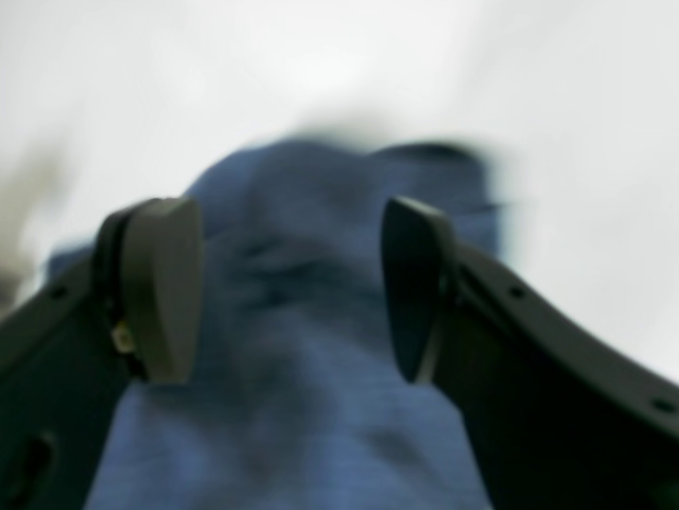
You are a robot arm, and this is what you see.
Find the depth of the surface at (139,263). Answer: 78 mm.
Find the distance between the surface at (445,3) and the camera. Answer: 294 mm.
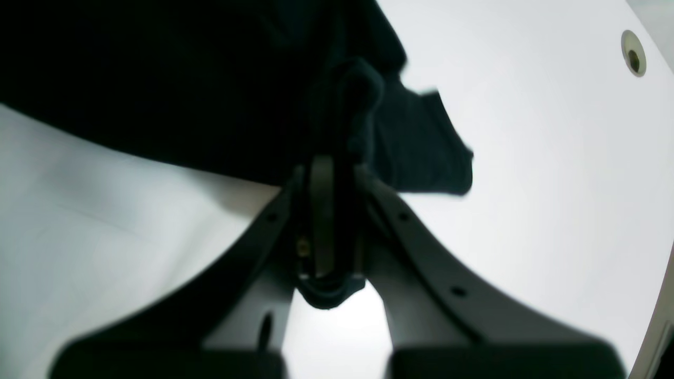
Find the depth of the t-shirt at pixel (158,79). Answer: 182 mm.
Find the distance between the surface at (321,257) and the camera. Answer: 105 mm.
